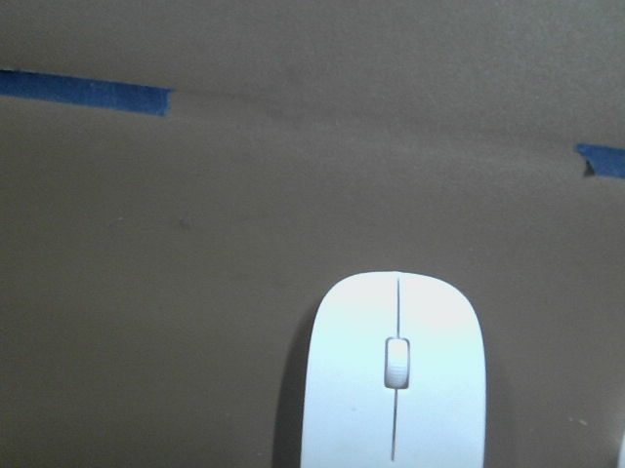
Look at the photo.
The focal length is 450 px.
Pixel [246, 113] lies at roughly 0.162m from the camera.
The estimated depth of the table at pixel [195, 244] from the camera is 0.166m.
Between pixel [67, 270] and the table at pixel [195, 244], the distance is 0.051m.
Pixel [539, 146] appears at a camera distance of 0.155m.
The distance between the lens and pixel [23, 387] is 0.175m.
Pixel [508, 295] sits 0.159m from the camera.
